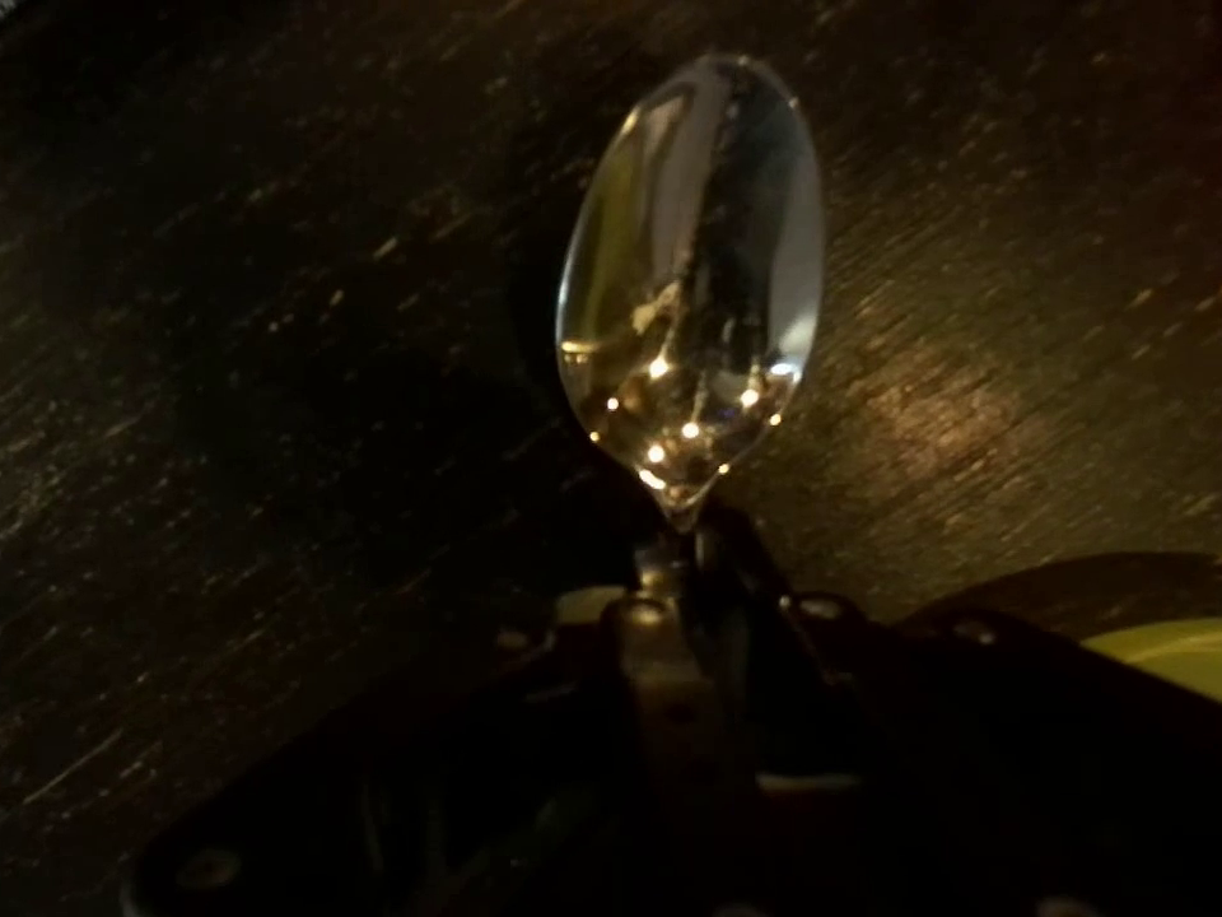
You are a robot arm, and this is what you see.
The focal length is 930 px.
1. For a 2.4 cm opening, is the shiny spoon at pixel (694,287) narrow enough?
no
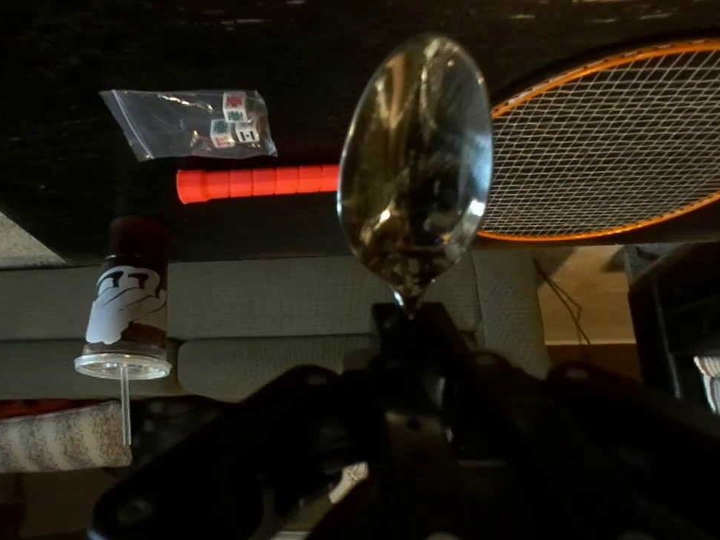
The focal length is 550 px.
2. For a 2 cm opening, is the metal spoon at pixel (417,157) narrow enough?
no
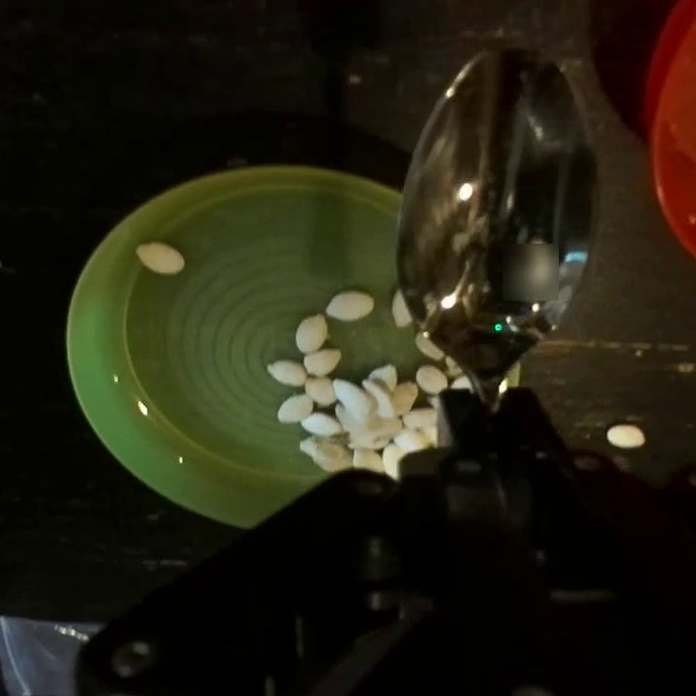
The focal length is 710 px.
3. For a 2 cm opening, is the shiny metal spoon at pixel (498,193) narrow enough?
no
